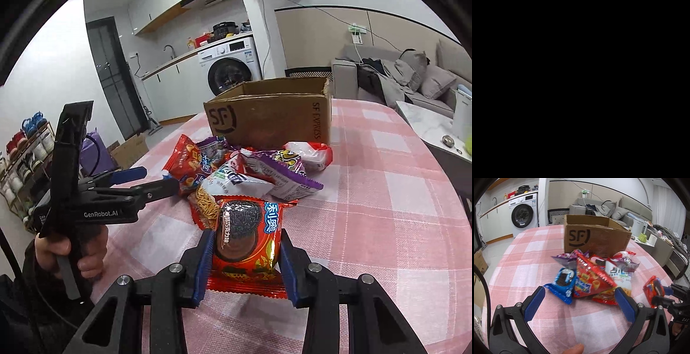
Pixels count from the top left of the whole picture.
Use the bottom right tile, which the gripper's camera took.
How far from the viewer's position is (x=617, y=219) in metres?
1.595

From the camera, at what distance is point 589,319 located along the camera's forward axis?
0.126 meters

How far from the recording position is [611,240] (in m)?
0.222

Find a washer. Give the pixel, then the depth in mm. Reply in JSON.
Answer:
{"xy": [522, 216], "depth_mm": 1187}

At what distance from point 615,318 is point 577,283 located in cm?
10.5

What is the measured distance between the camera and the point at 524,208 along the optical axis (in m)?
1.044

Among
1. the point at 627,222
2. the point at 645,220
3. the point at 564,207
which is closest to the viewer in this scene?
the point at 627,222

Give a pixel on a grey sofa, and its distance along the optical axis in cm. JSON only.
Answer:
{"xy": [627, 220], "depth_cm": 153.0}

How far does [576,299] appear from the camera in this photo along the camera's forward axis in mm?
157

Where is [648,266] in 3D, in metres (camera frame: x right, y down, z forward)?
(0.285, 0.014, 0.257)

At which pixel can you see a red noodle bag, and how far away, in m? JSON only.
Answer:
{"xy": [605, 296], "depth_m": 0.139}

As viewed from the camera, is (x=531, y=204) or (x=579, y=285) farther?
(x=531, y=204)

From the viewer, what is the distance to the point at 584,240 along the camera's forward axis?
21.6cm

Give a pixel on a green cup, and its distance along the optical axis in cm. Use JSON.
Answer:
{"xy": [642, 237], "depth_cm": 72.8}

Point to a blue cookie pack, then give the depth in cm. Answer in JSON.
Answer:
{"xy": [564, 285], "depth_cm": 15.4}

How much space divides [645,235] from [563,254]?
3.428 feet

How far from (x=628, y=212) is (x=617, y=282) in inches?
84.67

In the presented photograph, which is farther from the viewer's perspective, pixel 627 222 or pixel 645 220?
pixel 645 220

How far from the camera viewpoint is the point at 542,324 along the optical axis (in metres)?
0.108

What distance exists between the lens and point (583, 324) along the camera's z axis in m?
0.118

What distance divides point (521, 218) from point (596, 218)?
171.2cm

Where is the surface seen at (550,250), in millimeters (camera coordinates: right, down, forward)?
(-106, -45, 285)
